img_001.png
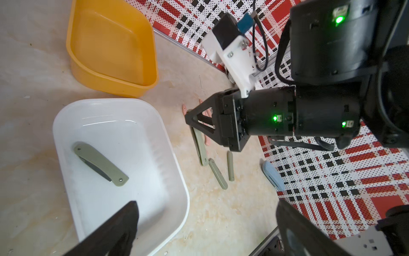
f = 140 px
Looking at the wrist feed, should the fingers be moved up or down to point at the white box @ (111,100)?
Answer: Up
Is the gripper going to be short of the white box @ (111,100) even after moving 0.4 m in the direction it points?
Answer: No
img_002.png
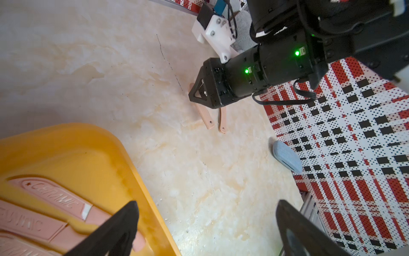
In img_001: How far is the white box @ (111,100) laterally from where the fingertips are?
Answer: Left: 0.170 m
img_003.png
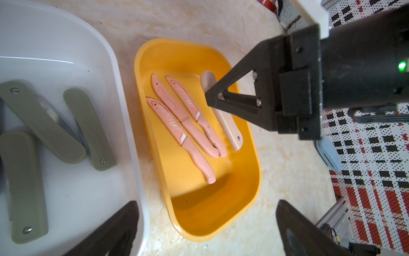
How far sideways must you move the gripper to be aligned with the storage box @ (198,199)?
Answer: Left: 0.012 m
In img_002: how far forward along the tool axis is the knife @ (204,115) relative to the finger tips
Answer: 0.255 m
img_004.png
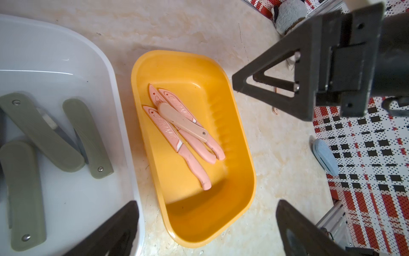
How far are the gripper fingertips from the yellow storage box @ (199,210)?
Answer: 0.166 m
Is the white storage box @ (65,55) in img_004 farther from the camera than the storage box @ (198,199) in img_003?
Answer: No
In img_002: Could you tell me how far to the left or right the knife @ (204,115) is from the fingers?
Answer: Left: 0.003 m
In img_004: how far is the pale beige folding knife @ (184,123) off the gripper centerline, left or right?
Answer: Left: 0.039 m
